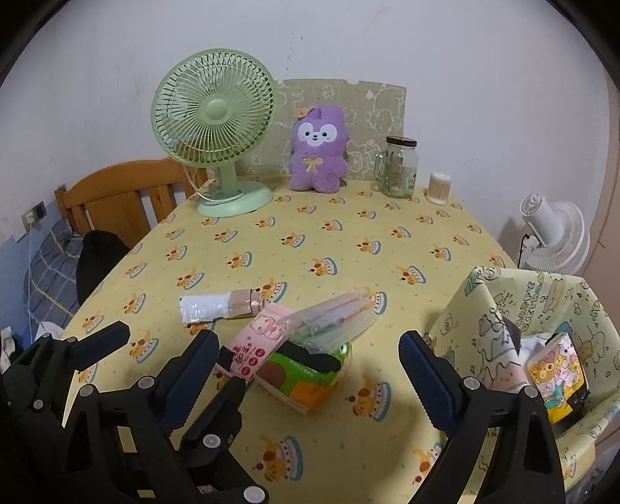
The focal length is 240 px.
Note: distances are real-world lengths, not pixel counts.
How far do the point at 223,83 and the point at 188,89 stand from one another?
0.186ft

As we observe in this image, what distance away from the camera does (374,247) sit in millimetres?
347

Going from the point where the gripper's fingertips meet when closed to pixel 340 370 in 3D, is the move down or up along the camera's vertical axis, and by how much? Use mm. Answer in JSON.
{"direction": "down", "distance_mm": 45}

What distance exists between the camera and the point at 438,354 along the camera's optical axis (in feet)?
0.588

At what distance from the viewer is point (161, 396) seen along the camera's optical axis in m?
0.062

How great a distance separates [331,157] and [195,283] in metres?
0.389

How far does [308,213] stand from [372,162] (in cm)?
28.4

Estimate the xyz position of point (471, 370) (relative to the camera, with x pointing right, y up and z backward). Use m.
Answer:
(0.107, -0.068, -0.119)

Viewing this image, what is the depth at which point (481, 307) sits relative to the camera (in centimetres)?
12.4

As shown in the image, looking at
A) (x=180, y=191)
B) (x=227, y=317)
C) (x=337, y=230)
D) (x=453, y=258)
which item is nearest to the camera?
(x=227, y=317)

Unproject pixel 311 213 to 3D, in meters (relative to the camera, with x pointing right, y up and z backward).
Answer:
(0.006, 0.101, -0.443)

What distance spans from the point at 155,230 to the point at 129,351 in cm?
30.0

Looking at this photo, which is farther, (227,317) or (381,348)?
(227,317)

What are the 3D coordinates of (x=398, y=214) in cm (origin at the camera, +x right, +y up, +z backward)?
(17.7, 10.2, -43.9)

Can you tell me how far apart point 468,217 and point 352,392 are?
1.563ft

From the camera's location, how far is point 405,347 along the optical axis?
0.339ft

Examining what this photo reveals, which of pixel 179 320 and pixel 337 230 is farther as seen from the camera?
pixel 337 230

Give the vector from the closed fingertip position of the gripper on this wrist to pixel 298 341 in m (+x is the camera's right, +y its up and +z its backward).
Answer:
(-0.008, -0.017, -0.039)

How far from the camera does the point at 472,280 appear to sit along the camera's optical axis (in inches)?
5.57

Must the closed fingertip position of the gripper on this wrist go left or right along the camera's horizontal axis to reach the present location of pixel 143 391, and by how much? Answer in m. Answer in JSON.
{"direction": "left", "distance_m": 0.058}

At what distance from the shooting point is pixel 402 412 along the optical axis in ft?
0.516

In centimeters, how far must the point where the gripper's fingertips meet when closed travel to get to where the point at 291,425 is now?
9.1

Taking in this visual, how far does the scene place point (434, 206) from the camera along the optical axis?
0.493 metres

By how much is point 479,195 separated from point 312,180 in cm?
52.8

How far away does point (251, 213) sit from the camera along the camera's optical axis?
17.79 inches

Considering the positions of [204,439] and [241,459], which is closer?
[204,439]

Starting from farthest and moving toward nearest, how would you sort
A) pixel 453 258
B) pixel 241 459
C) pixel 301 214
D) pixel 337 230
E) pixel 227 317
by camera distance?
pixel 301 214, pixel 337 230, pixel 453 258, pixel 227 317, pixel 241 459
